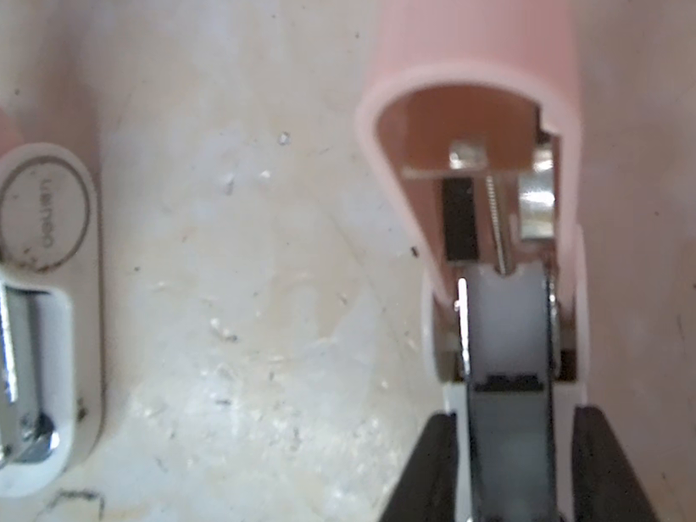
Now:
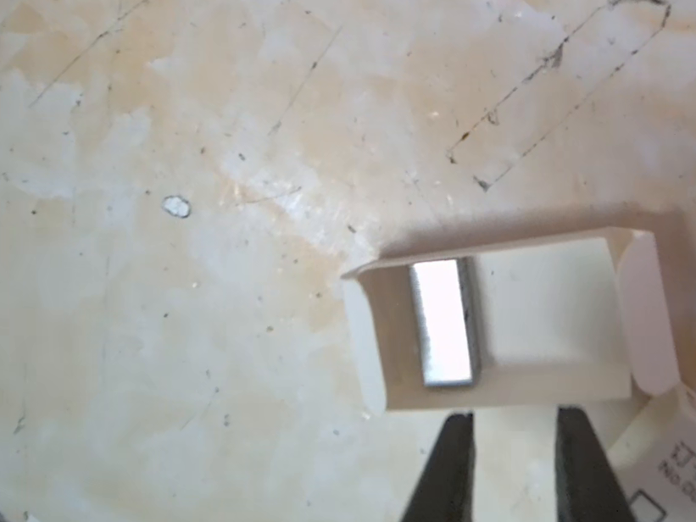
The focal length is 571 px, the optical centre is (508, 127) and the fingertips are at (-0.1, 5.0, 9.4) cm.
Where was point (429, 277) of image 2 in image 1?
out of view
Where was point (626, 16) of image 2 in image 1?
[66, 516]
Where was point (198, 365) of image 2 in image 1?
out of view
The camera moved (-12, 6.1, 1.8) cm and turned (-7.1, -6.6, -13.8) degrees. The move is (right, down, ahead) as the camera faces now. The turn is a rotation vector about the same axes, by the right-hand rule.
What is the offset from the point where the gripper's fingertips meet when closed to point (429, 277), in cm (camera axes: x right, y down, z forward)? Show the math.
Match in image 1: out of view, so can't triangulate
Depth ≈ 12.8 cm
Right of the camera ≈ -1.8 cm
Down from the camera ≈ 3.1 cm
From the fingertips = (right, down, depth) - fingertips = (-1.8, 3.1, 12.8) - (-0.1, 5.0, 9.4) = (-1.7, -1.9, 3.4) cm
Between the fingers? no
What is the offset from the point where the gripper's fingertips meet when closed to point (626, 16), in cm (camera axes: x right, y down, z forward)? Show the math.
Match in image 1: (66, 516)
Lens distortion: small
With the camera's turn undone = (66, 516) rotated by (7.1, 6.6, 13.8) degrees = (125, 304)
Shift in x = 125 - 626 = -501 px
Pixels from centre = 125 - 508 = -383 px
Depth = (focal length × move right - pixels from centre × move ahead) / shift = (571 × (-12) - (-383) × 1.8) / (-501) = (-6852 - (-689.4)) / (-501) = -6162.6 / (-501) = 12.3 cm
Right of the camera ≈ 2.5 cm
Down from the camera ≈ -2.2 cm
From the fingertips = (right, down, depth) - fingertips = (2.5, -2.2, 12.3) - (-0.1, 5.0, 9.4) = (2.6, -7.2, 2.9) cm
Between the fingers? no
